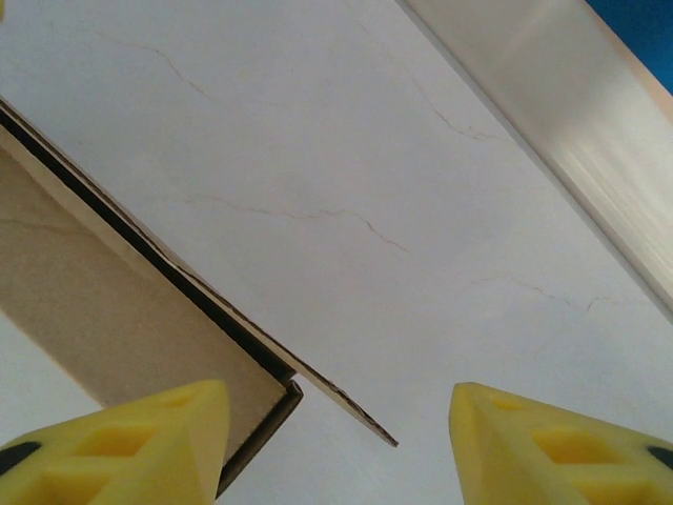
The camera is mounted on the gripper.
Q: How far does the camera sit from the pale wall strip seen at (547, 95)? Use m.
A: Around 0.462 m
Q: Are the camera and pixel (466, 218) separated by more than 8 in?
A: Yes
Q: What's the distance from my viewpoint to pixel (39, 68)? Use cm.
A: Around 34.8 cm
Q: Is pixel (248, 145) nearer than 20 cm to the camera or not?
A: No
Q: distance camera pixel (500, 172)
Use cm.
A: Around 46.1 cm
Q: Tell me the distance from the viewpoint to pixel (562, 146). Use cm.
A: Around 48.1 cm
